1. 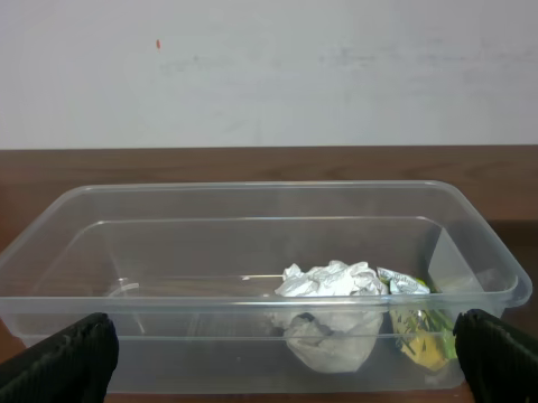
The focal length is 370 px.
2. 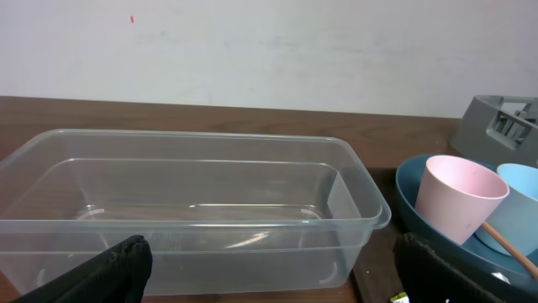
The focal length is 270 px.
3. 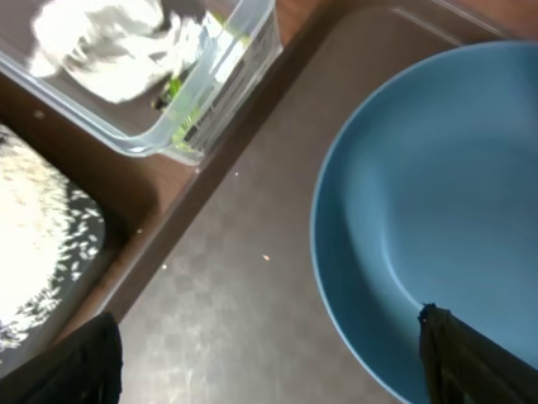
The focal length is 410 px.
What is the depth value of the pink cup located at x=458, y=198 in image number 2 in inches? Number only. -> 10.3
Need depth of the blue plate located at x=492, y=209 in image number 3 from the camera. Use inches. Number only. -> 10.0
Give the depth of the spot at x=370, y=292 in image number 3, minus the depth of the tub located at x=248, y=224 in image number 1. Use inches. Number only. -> -2.6
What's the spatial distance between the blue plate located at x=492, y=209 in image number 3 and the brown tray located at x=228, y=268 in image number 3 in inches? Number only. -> 6.7
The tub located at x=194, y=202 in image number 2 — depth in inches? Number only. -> 13.2
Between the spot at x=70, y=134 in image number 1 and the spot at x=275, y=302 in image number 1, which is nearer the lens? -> spot at x=275, y=302 in image number 1
